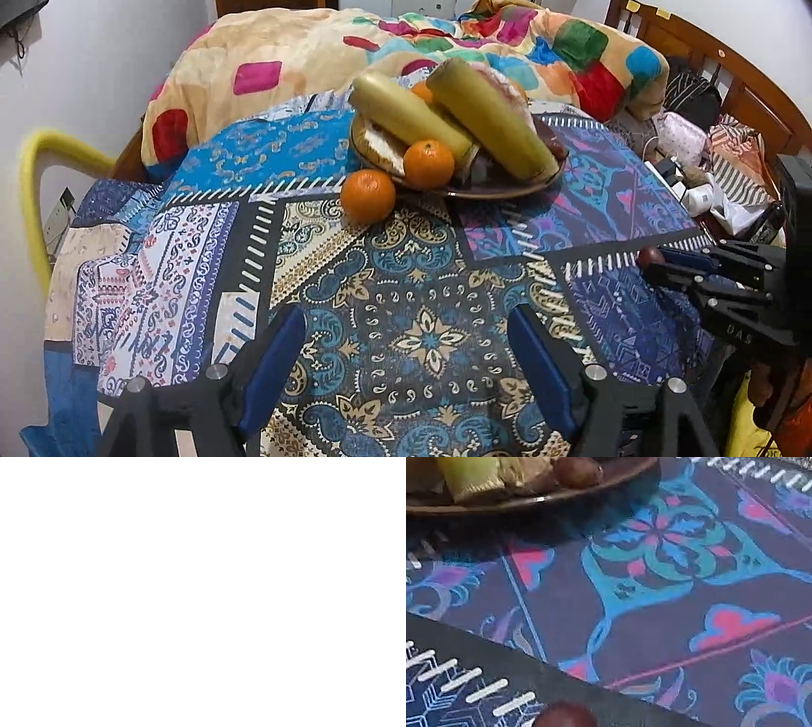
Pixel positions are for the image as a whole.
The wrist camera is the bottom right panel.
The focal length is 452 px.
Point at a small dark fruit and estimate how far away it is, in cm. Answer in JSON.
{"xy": [577, 468], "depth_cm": 18.7}
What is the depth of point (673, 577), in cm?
18.2
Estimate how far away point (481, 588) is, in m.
0.18
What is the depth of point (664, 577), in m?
0.18
